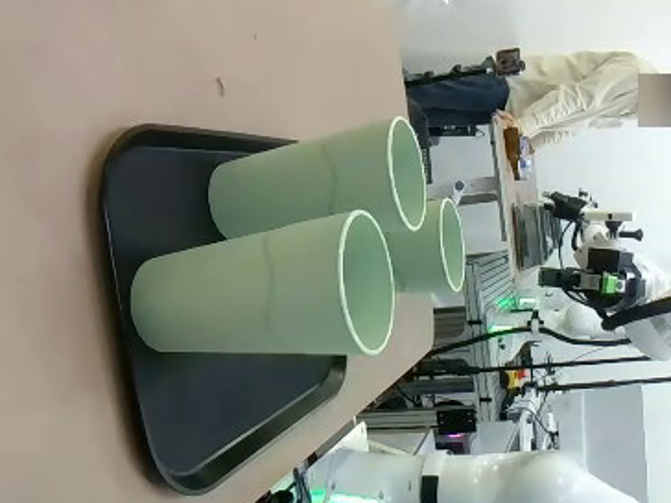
What's the actual width across the cups located at (264, 290)? (Unit: inches) Tell me briefly. -> The cups located at (264, 290): about 2.8 inches.
Guess the length of the cups located at (264, 290). (Unit: inches) Tell me briefly. -> About 6.6 inches, I think.
